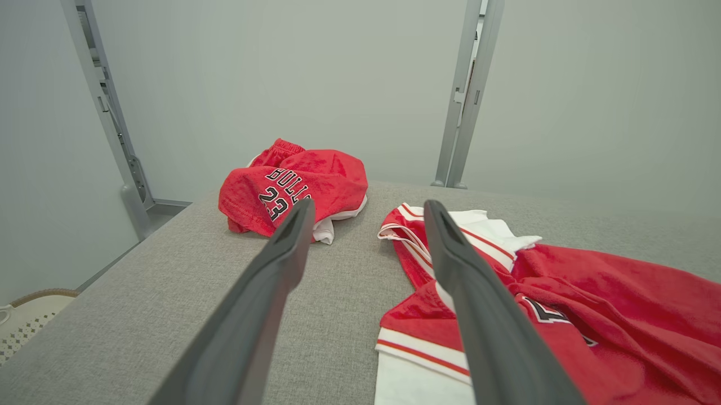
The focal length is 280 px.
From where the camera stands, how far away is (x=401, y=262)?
11.78 inches

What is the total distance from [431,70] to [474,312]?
2.357 feet

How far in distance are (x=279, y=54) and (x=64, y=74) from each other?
0.447 metres

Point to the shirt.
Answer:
(592, 282)

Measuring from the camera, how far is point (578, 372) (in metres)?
0.185

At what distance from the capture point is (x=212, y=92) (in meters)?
0.770

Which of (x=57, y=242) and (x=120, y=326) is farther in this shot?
(x=57, y=242)

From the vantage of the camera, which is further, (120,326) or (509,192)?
(509,192)

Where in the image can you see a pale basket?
[23,314]

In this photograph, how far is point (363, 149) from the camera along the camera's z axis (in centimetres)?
79.8

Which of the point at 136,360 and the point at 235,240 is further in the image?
the point at 235,240

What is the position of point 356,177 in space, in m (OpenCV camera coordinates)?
(-0.004, -0.024, 0.396)

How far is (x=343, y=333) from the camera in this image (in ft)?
0.765

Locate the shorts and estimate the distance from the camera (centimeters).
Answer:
(299, 180), 32.6 centimeters

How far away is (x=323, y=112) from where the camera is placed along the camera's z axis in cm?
76.2

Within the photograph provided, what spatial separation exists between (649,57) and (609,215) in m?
0.475

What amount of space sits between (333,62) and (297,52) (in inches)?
3.77

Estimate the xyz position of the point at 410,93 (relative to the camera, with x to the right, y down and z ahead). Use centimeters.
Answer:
(13.6, -26.3, 71.2)

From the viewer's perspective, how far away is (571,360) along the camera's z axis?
0.628ft

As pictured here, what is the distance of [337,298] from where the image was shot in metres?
0.263
